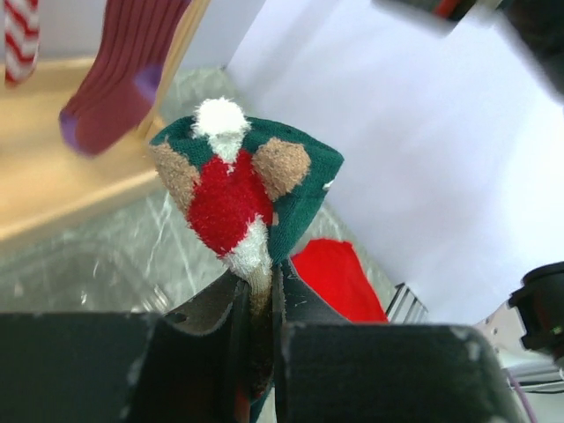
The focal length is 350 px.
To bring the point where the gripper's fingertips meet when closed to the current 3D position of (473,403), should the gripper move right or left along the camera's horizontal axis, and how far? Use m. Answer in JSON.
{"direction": "right", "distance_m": 0.022}

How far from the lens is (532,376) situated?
0.736 m

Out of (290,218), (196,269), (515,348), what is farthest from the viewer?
(196,269)

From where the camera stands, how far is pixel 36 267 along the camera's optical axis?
0.419 m

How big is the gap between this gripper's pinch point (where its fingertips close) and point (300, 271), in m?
0.472

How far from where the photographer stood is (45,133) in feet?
1.658

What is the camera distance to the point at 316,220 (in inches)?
30.84

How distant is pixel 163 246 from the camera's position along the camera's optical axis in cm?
53.3

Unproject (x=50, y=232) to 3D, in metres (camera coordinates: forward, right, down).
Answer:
(0.434, -0.292, 0.023)

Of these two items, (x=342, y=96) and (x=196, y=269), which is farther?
(x=342, y=96)

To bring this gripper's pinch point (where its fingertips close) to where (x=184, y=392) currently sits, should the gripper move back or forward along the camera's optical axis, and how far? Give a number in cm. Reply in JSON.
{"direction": "back", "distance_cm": 10.7}

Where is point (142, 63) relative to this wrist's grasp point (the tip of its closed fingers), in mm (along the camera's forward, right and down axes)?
(206, -138, -174)

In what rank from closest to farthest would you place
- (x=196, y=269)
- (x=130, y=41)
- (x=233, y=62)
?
(x=130, y=41) → (x=196, y=269) → (x=233, y=62)

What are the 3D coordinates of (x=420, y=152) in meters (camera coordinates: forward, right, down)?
(0.710, 0.289, -0.128)

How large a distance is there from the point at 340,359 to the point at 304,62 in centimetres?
82.0

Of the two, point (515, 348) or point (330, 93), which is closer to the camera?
point (515, 348)

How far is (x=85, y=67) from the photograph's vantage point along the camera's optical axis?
1.840ft

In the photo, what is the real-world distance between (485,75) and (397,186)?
0.873ft

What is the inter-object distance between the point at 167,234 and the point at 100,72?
0.258 meters

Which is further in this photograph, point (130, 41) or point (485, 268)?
point (485, 268)

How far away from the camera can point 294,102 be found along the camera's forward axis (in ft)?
2.692

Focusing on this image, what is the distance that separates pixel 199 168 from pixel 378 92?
69.5 cm

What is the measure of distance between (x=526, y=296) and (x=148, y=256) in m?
0.487

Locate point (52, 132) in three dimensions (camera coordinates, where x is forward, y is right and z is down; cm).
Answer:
(51.2, -34.3, -12.2)

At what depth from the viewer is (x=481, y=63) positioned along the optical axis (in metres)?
0.598

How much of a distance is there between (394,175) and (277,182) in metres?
0.707

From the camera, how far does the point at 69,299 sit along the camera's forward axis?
42.3 centimetres
